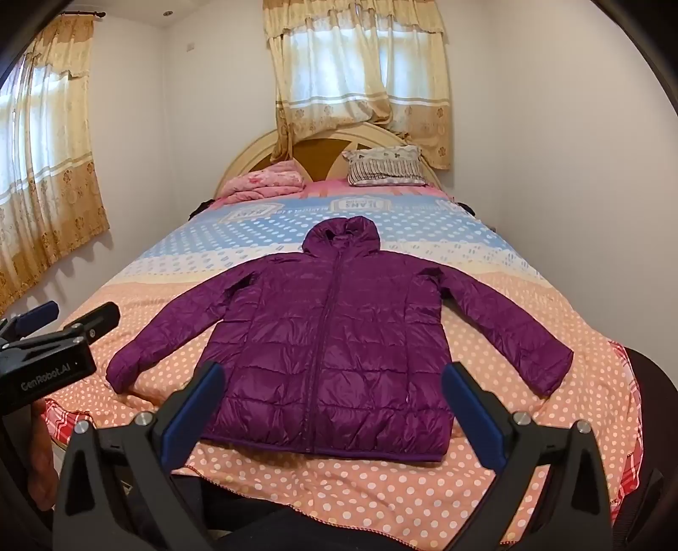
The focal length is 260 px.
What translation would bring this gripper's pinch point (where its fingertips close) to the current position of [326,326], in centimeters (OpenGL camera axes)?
(-0.9, -2.7, -31.0)

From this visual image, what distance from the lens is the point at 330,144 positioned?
70.24 inches

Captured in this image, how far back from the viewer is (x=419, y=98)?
1.54 metres

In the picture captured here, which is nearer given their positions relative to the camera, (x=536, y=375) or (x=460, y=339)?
(x=536, y=375)

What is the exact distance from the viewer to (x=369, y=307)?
48.6 centimetres

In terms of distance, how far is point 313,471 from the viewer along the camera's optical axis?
27.7 centimetres

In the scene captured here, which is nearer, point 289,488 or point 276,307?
point 289,488

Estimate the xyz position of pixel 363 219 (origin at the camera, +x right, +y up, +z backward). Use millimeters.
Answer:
(109, 233, -847)

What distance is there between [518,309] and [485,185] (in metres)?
1.91

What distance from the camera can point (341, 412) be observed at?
0.31 m

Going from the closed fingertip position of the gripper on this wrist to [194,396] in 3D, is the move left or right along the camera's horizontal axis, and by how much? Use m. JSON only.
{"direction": "left", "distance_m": 0.052}

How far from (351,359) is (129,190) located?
2.18 meters

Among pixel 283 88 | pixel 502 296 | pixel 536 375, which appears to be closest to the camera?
pixel 536 375

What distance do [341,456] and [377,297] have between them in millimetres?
313

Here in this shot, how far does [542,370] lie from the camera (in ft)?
0.97

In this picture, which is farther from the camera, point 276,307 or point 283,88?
point 283,88

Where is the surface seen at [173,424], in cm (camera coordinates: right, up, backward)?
(-5.2, -4.5, -6.6)

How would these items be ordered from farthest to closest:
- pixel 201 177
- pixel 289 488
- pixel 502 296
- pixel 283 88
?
1. pixel 201 177
2. pixel 283 88
3. pixel 502 296
4. pixel 289 488

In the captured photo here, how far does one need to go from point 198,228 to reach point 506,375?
1.35 metres

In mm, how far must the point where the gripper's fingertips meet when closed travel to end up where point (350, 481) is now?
233

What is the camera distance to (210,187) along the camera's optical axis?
2069 millimetres

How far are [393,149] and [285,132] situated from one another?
0.83 metres

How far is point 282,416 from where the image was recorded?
315 mm

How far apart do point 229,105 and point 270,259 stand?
1893 millimetres

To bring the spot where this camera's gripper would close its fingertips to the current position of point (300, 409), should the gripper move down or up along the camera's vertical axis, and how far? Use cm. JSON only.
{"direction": "down", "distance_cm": 12.2}

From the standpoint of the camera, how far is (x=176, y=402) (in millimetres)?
75

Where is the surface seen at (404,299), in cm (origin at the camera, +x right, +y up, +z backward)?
(14.4, -1.9, -49.7)
